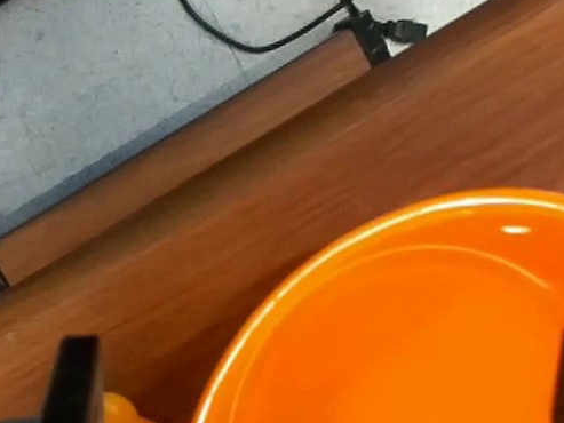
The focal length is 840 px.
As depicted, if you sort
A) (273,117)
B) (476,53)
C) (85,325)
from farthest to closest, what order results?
(273,117) > (476,53) > (85,325)

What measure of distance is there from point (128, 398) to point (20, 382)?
0.098 ft

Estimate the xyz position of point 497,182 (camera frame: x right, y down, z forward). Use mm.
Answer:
(62, -8, 254)

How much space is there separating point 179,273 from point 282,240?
0.098 ft

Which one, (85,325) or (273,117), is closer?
(85,325)

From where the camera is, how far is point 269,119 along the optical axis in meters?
0.90

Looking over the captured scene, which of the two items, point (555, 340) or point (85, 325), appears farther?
point (555, 340)

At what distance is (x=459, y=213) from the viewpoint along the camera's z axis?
0.21 metres

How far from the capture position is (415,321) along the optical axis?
0.25m

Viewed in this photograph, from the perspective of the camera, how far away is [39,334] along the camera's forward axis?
21.7 centimetres

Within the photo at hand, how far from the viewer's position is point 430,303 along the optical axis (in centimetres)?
24.7

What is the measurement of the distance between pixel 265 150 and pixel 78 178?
2.357 feet

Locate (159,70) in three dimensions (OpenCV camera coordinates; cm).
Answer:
(-13.5, -15.5, 92.5)

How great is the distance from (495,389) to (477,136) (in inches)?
2.98

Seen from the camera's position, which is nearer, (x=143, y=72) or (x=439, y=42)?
(x=439, y=42)

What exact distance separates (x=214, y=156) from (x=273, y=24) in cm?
17.4

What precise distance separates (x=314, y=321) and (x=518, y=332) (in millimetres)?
63

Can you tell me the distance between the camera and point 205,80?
0.94m

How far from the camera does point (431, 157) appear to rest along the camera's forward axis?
0.24 meters

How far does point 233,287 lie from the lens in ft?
0.76

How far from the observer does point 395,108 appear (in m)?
0.24

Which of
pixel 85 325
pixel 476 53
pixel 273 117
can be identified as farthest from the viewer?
pixel 273 117

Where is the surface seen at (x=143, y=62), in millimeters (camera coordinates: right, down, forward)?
(-152, -163, 920)
